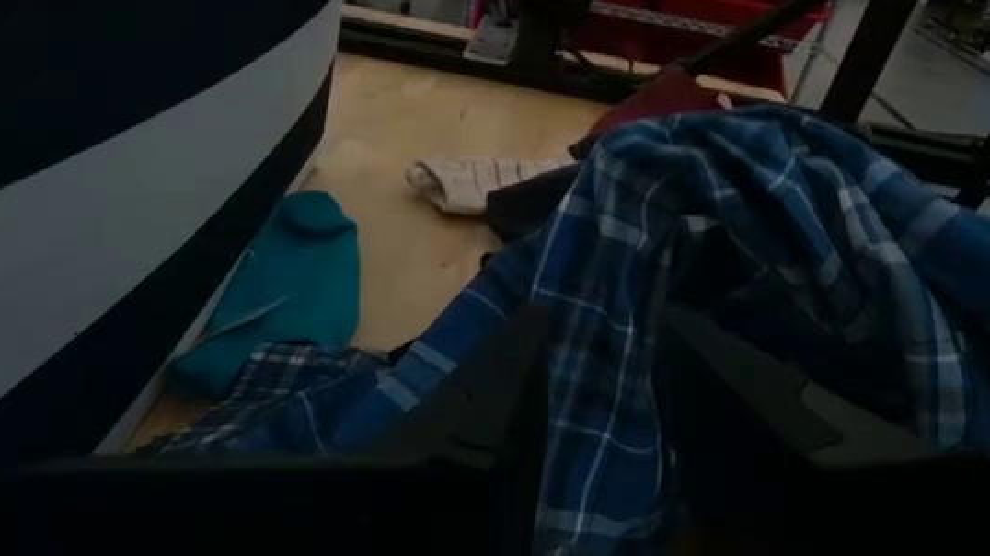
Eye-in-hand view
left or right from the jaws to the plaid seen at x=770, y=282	right
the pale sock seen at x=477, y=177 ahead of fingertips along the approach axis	364 millimetres
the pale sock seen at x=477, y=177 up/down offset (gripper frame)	down by 67 millimetres
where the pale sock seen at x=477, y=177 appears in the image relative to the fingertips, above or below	above
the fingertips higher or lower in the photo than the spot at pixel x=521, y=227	lower
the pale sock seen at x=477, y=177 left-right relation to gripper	left
